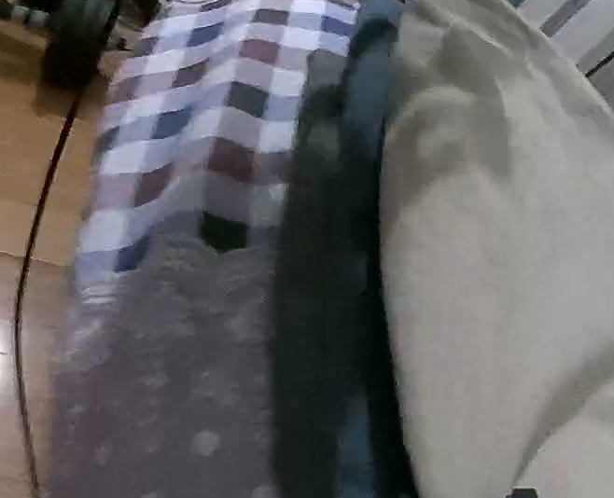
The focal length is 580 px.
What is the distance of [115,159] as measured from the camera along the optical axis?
10.09 inches

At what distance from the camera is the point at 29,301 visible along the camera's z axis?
2.526 feet

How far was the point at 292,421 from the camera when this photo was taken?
7.28 inches

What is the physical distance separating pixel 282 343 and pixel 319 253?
42mm

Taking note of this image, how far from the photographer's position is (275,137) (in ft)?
0.934

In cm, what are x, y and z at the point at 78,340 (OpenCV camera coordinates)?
(-8.3, 2.8, 19.2)

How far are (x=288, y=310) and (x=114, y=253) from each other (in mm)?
74

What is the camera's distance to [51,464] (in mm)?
164

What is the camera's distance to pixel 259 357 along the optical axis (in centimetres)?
20.1

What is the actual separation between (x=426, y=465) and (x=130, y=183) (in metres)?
0.183

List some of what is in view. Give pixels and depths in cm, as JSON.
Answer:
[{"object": "beige garment", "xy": [551, 290], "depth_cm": 17.0}, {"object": "blue garment", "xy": [330, 275], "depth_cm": 21.9}, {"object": "checked bed", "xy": [217, 89], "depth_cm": 29.3}]

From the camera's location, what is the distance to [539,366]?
0.491ft

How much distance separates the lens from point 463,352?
0.453ft

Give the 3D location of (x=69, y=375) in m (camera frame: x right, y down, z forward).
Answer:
(-0.084, 0.038, 0.184)

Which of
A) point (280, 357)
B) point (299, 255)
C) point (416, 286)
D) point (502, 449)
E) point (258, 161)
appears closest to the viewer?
point (502, 449)

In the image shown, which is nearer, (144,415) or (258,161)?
(144,415)

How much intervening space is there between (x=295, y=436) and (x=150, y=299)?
7.4 centimetres

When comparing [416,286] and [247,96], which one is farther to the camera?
[247,96]
